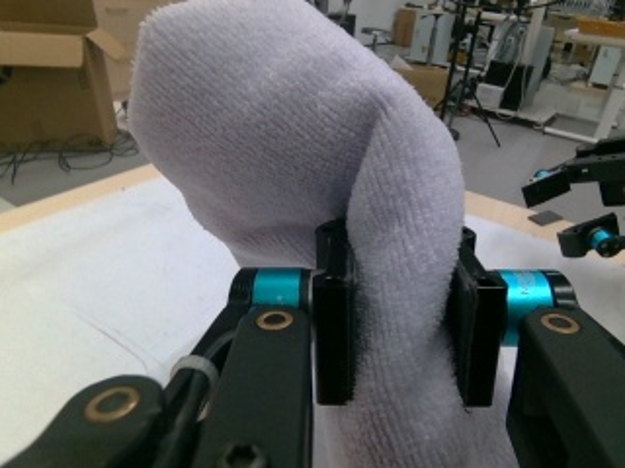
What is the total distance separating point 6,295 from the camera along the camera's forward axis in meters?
0.312

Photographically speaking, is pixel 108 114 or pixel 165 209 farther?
pixel 108 114

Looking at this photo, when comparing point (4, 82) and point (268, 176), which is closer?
point (268, 176)

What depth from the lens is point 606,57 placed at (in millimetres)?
3540

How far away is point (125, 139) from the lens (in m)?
2.316

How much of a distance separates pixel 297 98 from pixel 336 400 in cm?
6.1

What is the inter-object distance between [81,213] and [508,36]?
3.527 m

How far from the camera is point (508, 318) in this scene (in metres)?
0.076

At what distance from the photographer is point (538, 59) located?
3.085m

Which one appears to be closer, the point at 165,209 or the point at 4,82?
the point at 165,209

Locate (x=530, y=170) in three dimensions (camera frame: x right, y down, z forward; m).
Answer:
(1.225, -0.357, 2.276)

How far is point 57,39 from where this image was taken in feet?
6.110

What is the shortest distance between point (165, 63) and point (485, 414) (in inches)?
3.82

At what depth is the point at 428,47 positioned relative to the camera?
3.675 meters

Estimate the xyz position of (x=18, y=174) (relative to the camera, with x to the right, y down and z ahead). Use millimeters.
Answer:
(-1227, -250, 1886)

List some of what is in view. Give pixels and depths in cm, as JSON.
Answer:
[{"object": "towel", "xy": [327, 147], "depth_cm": 8.8}]

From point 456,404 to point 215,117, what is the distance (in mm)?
76

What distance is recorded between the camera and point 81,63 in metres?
1.937
